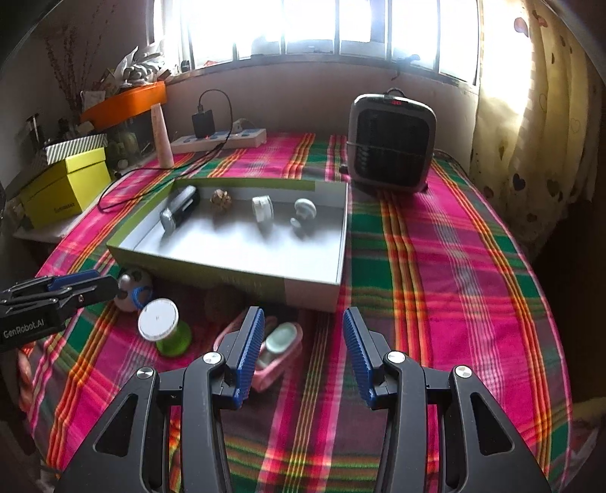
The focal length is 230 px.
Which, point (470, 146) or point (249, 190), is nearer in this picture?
point (249, 190)

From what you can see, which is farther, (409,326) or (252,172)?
(252,172)

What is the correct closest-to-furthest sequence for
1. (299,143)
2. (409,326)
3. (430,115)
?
1. (409,326)
2. (430,115)
3. (299,143)

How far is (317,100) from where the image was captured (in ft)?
1.682

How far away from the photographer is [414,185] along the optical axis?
28.1 cm

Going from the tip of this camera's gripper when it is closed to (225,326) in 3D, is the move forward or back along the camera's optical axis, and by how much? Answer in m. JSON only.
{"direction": "forward", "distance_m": 0.037}

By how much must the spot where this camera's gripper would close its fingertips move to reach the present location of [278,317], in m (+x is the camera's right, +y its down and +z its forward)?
(-0.019, 0.012, 0.043)

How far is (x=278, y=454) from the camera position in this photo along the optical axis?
100 millimetres

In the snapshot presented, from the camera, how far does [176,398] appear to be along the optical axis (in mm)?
62

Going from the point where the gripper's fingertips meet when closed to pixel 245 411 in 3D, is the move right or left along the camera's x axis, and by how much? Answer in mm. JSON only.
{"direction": "left", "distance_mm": 36}

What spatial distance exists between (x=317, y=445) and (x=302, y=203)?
0.709 feet

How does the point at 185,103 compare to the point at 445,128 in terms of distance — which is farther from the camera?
the point at 185,103

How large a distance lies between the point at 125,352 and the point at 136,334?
2.0 cm

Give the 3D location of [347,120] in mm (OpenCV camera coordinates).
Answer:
(122, -351, 535)

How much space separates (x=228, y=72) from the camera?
0.476m

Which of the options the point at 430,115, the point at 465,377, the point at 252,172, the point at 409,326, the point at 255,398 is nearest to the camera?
the point at 465,377

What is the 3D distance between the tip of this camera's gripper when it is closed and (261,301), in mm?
60

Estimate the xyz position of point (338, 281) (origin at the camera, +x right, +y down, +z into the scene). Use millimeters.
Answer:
(24, 18, 150)

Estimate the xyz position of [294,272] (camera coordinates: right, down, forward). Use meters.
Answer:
(-0.006, 0.016, 0.203)

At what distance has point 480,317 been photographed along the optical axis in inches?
6.21

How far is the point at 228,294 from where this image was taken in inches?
6.52

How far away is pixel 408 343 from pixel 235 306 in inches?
5.14

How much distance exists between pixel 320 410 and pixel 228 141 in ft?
1.676

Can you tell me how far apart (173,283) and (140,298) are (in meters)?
0.041

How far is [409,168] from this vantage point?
26.7cm

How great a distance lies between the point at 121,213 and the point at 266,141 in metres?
0.350

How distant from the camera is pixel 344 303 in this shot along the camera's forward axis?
0.181 metres
